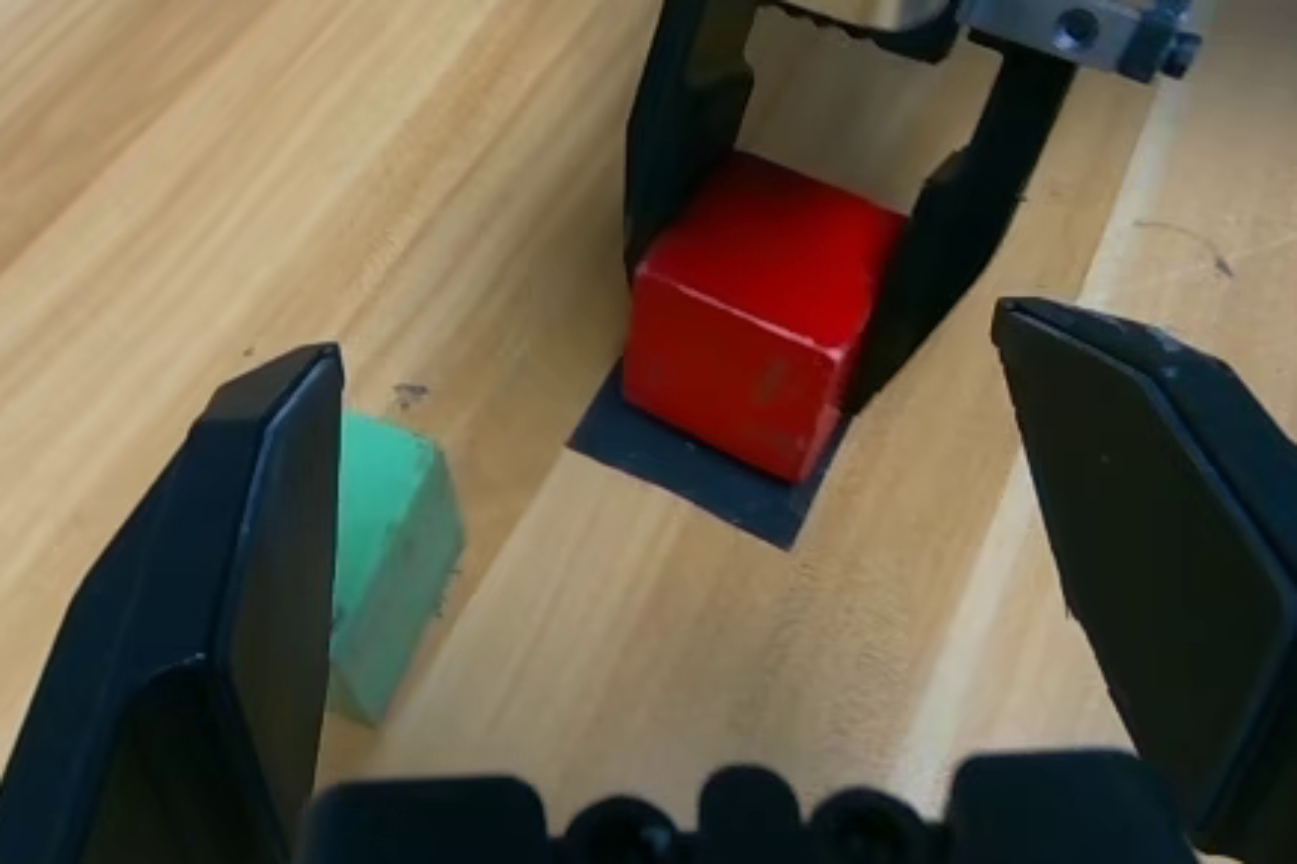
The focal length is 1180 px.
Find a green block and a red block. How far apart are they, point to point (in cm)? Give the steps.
Green block: at (399, 524), depth ≈ 19.2 cm
Red block: at (755, 292), depth ≈ 21.2 cm
Offset across the image ≈ 7.3 cm
Depth offset = 21.2 − 19.2 = 2.0 cm
Distance = √(offset across the image² + depth offset²) = √(7.3² + 2.0²) = 7.6 cm
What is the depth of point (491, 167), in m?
0.288
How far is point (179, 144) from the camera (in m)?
0.297
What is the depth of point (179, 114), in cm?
30.2
